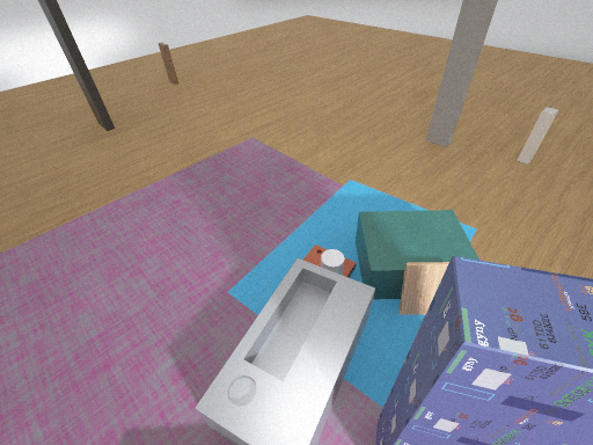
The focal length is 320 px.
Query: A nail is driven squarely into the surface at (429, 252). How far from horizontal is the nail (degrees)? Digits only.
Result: 90
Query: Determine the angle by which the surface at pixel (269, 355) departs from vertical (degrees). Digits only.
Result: 90
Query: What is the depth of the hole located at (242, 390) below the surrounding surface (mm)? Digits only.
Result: 6
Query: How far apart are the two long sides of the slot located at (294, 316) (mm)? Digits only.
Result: 44
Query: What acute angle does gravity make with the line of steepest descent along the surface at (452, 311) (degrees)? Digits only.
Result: 0
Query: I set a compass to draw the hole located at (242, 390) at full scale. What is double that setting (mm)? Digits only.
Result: 26
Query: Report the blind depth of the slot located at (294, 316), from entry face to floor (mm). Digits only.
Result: 26
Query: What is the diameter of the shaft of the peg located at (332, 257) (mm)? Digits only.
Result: 30
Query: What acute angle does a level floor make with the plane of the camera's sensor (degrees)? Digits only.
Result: 47
